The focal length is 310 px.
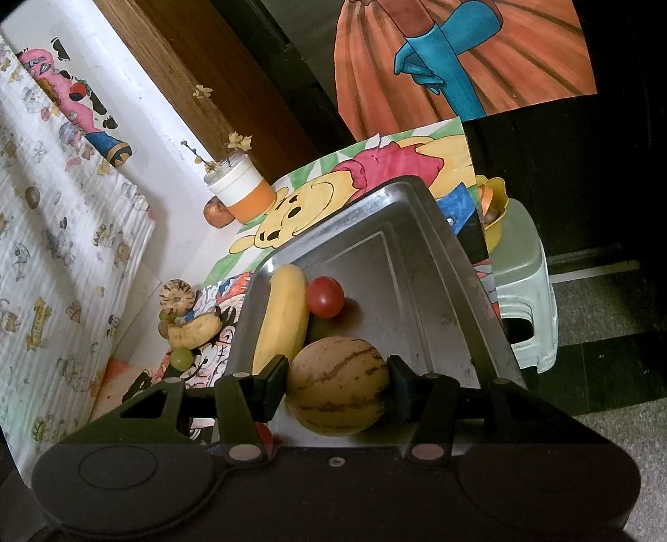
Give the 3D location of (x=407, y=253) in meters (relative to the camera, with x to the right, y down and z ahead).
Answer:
(0.051, -0.025, 0.222)

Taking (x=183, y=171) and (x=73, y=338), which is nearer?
(x=73, y=338)

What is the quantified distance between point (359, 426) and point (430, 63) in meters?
0.628

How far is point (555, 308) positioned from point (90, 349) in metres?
0.879

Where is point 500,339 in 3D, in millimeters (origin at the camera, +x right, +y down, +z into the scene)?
(76, 24, 130)

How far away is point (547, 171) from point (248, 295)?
0.693m

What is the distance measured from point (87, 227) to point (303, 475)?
1.568ft

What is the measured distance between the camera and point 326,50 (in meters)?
0.497

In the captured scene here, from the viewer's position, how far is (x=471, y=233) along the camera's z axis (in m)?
0.194

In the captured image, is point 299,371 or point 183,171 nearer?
point 299,371

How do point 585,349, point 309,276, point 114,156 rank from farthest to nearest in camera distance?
1. point 585,349
2. point 114,156
3. point 309,276

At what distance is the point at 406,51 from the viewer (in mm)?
464

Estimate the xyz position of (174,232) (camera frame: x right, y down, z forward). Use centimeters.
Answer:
(-29.5, -10.0, 50.8)

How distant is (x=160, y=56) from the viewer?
0.363 metres

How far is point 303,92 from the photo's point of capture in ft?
1.917

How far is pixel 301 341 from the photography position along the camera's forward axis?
0.212 metres

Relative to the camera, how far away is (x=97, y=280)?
1.179 ft

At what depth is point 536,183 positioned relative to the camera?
0.602m

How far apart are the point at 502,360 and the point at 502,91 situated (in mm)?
604

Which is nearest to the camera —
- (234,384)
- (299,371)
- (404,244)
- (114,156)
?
(234,384)

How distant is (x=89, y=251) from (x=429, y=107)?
669mm

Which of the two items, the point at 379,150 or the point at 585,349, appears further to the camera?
the point at 585,349

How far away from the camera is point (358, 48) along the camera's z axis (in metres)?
0.484
